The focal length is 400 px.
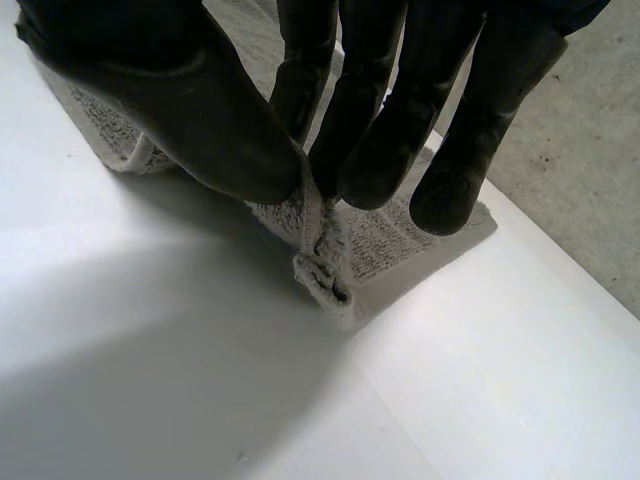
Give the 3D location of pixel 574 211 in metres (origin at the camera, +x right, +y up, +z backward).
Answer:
(0.379, 0.037, -0.574)

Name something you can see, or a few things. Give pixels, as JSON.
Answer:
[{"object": "care label", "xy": [391, 240]}, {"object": "towel", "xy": [324, 275]}]

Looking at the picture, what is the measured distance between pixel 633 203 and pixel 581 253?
93 mm

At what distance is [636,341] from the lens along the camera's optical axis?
18.93 inches

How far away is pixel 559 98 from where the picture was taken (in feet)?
1.852

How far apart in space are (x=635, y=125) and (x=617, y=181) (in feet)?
0.246

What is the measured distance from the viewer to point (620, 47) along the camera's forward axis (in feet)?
1.692

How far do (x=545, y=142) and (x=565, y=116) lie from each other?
4.2cm

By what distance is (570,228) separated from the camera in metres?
0.580

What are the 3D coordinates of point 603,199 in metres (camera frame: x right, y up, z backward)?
(0.406, 0.053, -0.551)

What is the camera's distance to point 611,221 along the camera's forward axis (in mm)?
549

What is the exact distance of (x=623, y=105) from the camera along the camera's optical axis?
0.523 m

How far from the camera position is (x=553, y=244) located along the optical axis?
57.8 cm

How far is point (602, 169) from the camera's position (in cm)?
54.7

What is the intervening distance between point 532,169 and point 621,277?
0.641 ft
